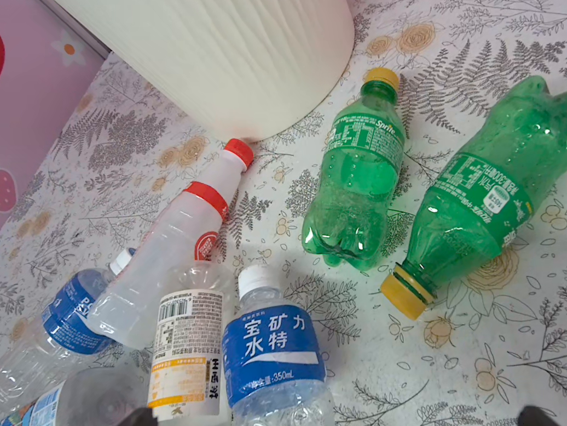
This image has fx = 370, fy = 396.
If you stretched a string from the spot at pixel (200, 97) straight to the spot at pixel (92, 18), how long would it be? 9.8 centimetres
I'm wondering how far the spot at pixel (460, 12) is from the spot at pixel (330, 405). 35.6 centimetres
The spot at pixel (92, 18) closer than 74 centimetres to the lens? yes
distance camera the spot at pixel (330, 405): 23.5 centimetres
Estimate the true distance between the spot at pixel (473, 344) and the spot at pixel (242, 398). 14.6 centimetres
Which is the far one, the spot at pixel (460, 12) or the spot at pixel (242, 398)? the spot at pixel (460, 12)
